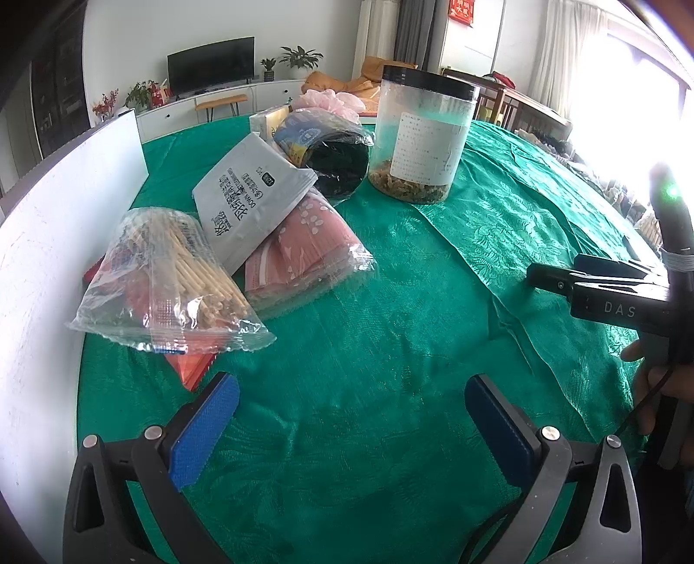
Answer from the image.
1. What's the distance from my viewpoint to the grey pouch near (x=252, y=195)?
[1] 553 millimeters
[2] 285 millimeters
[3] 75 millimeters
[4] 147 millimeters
4
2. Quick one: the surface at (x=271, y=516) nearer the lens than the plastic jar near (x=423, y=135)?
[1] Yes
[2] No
1
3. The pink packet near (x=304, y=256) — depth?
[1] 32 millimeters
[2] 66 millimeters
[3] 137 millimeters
3
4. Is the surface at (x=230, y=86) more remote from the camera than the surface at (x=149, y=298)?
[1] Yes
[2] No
1
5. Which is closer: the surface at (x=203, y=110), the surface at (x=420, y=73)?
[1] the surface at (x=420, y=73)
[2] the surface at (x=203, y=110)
1
